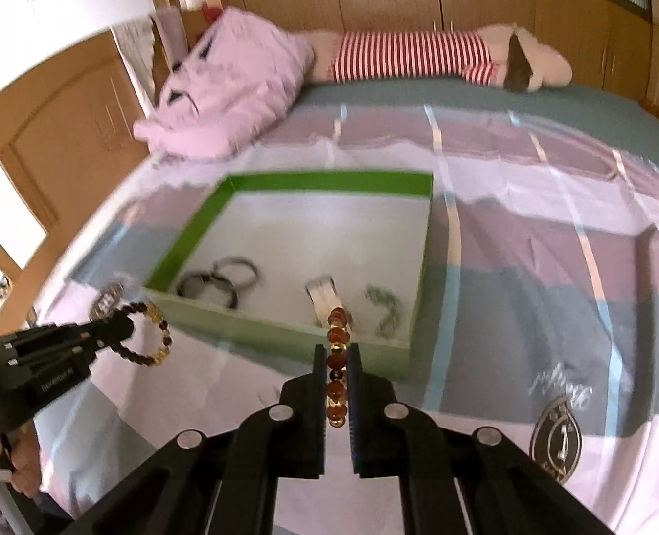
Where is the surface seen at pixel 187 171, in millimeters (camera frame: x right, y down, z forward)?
(-322, -219, 607)

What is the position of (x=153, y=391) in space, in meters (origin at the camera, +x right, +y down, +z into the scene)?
(-0.198, 0.136, 0.274)

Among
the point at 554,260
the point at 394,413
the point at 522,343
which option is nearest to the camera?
the point at 394,413

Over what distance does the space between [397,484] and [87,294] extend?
1.822 ft

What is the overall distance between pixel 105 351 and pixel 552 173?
0.733m

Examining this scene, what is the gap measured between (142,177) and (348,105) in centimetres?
58.2

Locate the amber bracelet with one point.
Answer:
(336, 370)

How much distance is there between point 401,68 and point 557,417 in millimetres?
980

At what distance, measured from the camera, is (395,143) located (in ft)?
1.613

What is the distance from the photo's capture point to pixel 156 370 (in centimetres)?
29.2

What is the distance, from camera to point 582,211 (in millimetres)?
313

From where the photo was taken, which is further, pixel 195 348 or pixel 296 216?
pixel 296 216

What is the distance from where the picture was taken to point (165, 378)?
28.3 centimetres

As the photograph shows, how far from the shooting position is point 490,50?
64.5cm

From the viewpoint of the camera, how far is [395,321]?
275 millimetres

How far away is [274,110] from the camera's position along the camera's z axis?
0.656 meters

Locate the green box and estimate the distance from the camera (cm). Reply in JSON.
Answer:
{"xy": [294, 333], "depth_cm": 21.9}

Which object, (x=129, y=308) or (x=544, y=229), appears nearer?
(x=129, y=308)

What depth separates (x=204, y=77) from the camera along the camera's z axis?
0.576 metres
